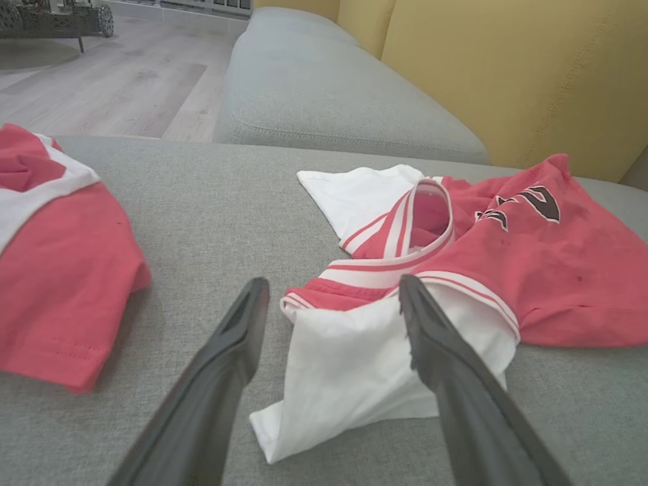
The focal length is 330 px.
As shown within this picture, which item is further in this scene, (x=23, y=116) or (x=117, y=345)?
(x=23, y=116)

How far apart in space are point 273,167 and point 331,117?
0.983ft

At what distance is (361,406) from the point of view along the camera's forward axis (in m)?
0.140

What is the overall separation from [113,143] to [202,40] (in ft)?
9.788

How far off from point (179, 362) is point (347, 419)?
3.58 inches

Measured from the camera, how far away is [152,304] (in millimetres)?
191

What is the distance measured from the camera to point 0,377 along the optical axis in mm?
149

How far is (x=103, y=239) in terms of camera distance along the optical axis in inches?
6.70

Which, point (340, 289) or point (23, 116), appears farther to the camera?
point (23, 116)

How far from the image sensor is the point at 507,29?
0.713 metres

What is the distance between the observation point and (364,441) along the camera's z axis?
155 mm

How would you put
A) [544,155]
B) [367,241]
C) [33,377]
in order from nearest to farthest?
[33,377] → [367,241] → [544,155]

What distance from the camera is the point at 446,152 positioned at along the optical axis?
638mm

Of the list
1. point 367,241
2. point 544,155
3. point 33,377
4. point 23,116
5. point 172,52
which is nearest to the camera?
point 33,377

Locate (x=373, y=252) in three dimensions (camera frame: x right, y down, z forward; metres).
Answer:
(0.033, 0.007, 0.219)

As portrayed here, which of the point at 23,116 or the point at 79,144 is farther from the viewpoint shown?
the point at 23,116

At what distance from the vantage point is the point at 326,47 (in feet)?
3.674

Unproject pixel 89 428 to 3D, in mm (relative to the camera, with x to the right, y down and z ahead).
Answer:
(-104, 82, 140)

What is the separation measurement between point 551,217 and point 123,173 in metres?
0.386

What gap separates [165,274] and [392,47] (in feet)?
4.815

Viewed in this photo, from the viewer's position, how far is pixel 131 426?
14.3 centimetres

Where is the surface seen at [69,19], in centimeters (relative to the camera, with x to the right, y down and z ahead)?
(-164.7, -144.6, 213.0)

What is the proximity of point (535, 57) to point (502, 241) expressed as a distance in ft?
1.989
